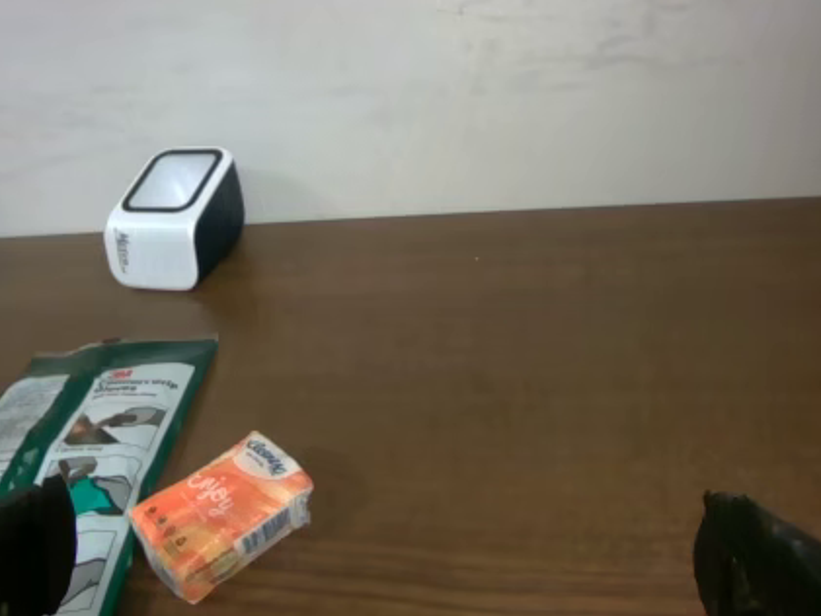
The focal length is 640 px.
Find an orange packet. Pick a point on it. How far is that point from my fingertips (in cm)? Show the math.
Where the fingertips would meet: pixel (367, 526), depth ≈ 9.5 cm
Orange packet: pixel (207, 523), depth ≈ 28.2 cm
Forward = object depth - fingertip depth = 28.2 - 9.5 = 18.7 cm
Right of the fingertips ≈ -7.2 cm
Down from the fingertips ≈ 6.8 cm
Total distance = sqrt(forward^2 + right^2 + down^2) = sqrt(18.7^2 + (-7.2)^2 + 6.8^2) = 21.2 cm
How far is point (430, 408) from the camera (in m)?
0.375
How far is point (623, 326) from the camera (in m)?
0.427
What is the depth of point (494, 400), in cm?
37.4
